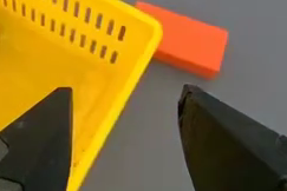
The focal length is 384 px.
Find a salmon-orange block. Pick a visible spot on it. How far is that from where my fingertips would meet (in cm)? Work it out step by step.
Where the fingertips would meet: pixel (125, 110), depth ≈ 11.0 cm
Salmon-orange block: pixel (183, 40), depth ≈ 23.6 cm
Ahead = object depth - fingertip depth = 23.6 - 11.0 = 12.6 cm
Right of the fingertips ≈ 4.7 cm
Down from the fingertips ≈ -2.1 cm
Straight-line distance = sqrt(ahead^2 + right^2 + down^2) = sqrt(12.6^2 + 4.7^2 + (-2.1)^2) = 13.6 cm
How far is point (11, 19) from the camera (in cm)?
25.2
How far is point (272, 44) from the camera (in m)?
0.25
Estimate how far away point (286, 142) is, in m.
0.07
